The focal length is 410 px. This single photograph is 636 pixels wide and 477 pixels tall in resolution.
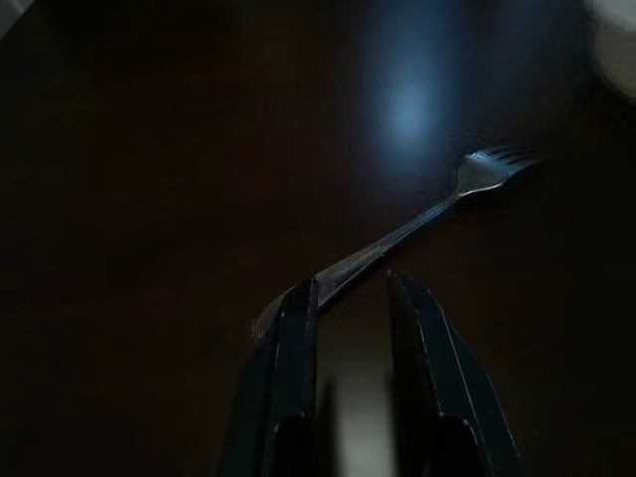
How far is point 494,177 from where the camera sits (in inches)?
7.10

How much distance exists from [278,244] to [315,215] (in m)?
0.022

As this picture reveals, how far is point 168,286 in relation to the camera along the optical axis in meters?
0.174

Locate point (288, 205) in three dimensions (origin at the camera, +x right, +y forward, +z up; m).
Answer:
(-0.017, 0.193, 0.016)

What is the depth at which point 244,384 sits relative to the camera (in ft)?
0.246

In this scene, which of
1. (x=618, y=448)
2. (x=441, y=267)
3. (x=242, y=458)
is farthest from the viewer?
(x=441, y=267)

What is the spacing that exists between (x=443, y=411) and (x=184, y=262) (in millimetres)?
142

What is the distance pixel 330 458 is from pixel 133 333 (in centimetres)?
9.2

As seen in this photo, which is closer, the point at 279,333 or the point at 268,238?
the point at 279,333

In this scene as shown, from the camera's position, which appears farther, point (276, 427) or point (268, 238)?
point (268, 238)

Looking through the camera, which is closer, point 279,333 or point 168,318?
point 279,333

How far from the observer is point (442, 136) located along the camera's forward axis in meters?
0.212

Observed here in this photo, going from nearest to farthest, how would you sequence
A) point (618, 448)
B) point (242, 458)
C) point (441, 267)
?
point (242, 458)
point (618, 448)
point (441, 267)

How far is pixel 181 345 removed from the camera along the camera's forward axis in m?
0.156

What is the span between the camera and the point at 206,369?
0.148 meters

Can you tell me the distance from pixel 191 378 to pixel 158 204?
0.100m

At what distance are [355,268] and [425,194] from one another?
2.09 inches

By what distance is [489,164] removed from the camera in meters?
0.187

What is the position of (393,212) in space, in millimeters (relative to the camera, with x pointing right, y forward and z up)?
(30, 181, 12)

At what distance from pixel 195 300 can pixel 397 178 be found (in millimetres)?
107

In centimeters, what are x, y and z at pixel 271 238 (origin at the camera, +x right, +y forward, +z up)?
(-2.4, 18.2, 0.0)

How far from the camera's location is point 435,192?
7.30 inches

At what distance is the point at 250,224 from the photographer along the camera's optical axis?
18.9 cm
